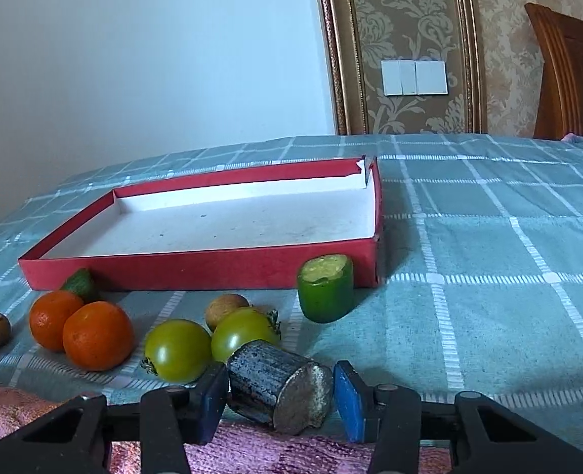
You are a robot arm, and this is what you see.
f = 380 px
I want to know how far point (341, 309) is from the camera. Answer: Close to 0.217 meters.
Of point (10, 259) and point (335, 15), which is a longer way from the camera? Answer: Point (335, 15) is further away.
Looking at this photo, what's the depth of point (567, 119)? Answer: Around 0.814 meters.
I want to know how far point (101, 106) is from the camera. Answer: I'd estimate 0.900 meters.
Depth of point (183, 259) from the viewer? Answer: Somewhere near 0.248 meters.
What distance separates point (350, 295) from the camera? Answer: Its depth is about 0.217 meters.
